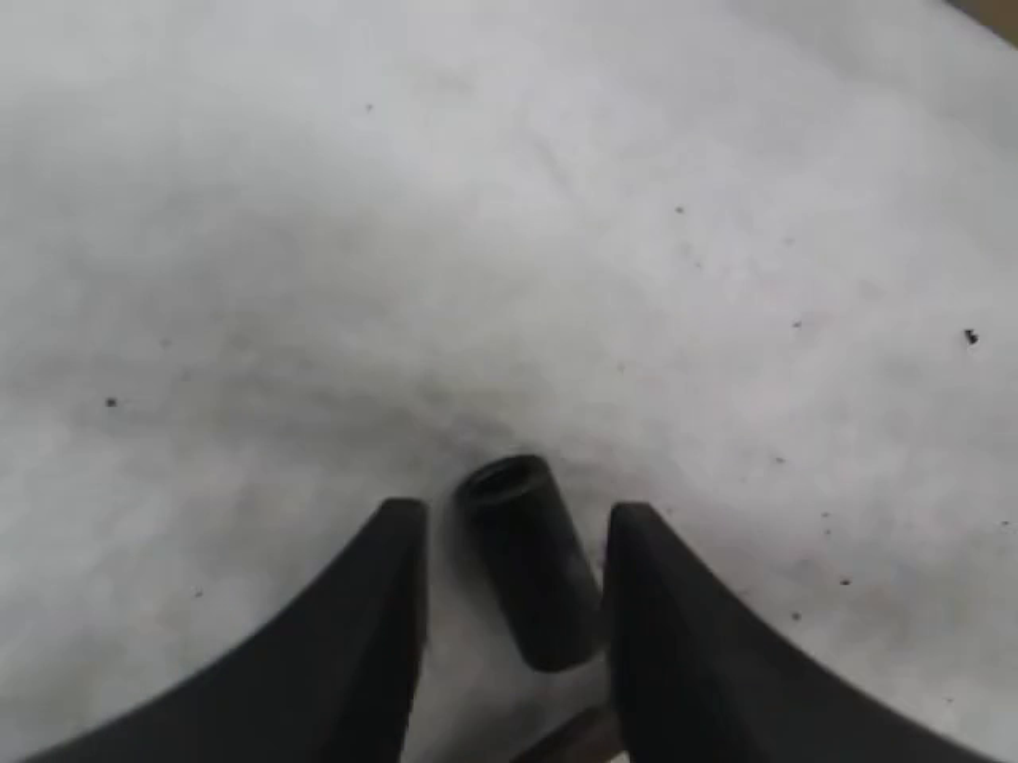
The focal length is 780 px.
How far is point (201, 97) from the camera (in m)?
0.124
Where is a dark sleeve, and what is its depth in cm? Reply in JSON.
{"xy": [530, 560], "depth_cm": 13.3}
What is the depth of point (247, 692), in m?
0.068
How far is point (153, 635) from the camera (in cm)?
12.3
